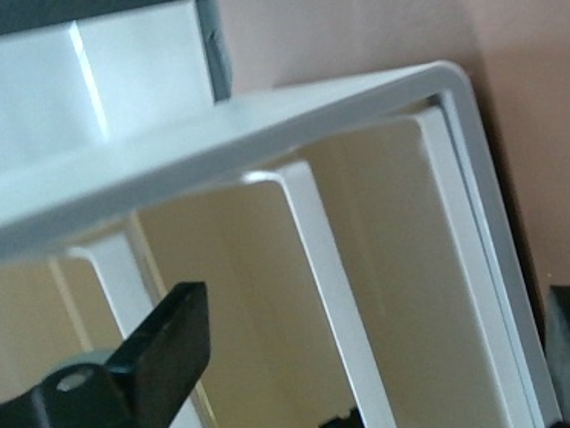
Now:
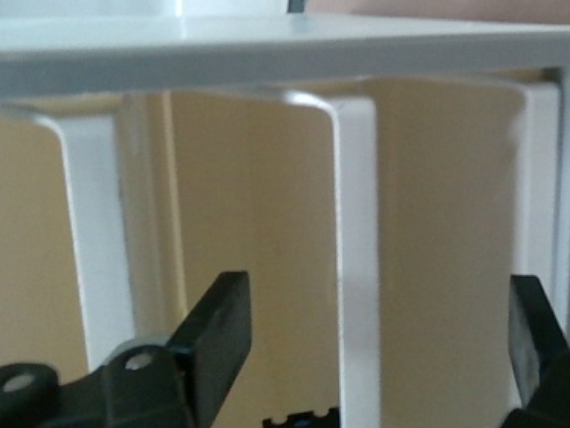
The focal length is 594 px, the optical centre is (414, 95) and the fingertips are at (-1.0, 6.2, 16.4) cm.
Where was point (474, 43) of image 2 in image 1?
[370, 96]
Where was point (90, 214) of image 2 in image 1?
[128, 310]
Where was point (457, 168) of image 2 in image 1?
[388, 192]
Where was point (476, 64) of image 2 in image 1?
[374, 112]
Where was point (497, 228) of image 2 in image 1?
[433, 229]
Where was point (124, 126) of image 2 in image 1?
[132, 237]
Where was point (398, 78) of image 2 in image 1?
[321, 139]
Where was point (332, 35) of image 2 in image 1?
[263, 124]
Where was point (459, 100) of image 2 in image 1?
[372, 140]
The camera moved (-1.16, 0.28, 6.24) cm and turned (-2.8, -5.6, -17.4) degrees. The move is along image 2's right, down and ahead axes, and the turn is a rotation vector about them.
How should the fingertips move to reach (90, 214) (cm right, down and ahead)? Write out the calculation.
In image 1: (128, 310)
Lens distortion: small
Without the rotation = (128, 310) rotated by (2.8, 5.6, 17.4) degrees = (156, 189)
Shift in x = 156 - 90 = 66 px
Pixels from centre = 156 - 414 = -258 px
Depth = (focal length * move right - pixels from centre * move ahead) / shift = (594 * (-1.16) - (-258) * 6.24) / 66 = (-689.04 - (-1609.92)) / 66 = 920.88 / 66 = 14.0 cm
Right of the camera = (x - centre x) * depth / focal length = (90 - 414) * 14.0 / 594 = -7.6 cm
Down from the camera = (y - centre y) * depth / focal length = (214 - 95) * 14.0 / 594 = 2.8 cm
Offset = (right, down, depth) - fingertips = (-7.6, 2.8, 14.0) - (-1.0, 6.2, 16.4) = (-6.6, -3.4, -2.4) cm
Between the fingers? no
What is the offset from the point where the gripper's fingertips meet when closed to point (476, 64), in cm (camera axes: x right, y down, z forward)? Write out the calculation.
In image 1: (374, 112)
Lens distortion: small
Without the rotation = (374, 112) rotated by (2.8, 5.6, 17.4) degrees = (432, 79)
Shift in x = 432 - 476 = -44 px
Pixels from centre = 432 - 414 = 18 px
Depth = (focal length * move right - pixels from centre * move ahead) / shift = (594 * (-1.16) - 18 * 6.24) / (-44) = (-689.04 - 112.32) / (-44) = -801.36 / (-44) = 18.2 cm
Right of the camera = (x - centre x) * depth / focal length = (476 - 414) * 18.2 / 594 = 1.9 cm
Down from the camera = (y - centre y) * depth / focal length = (64 - 95) * 18.2 / 594 = -0.9 cm
Offset = (right, down, depth) - fingertips = (1.9, -0.9, 18.2) - (-1.0, 6.2, 16.4) = (2.9, -7.1, 1.8) cm
Between the fingers? no
